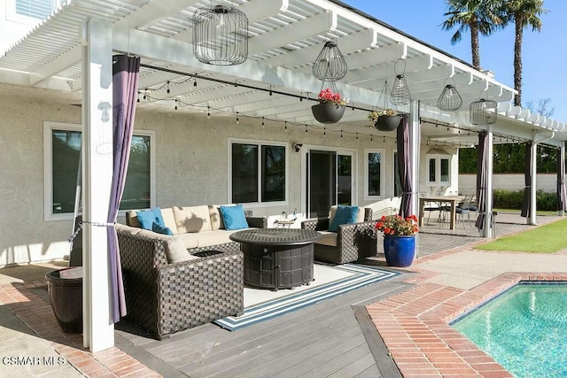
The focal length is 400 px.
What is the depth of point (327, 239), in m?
6.98
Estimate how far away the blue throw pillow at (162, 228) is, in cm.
571.5
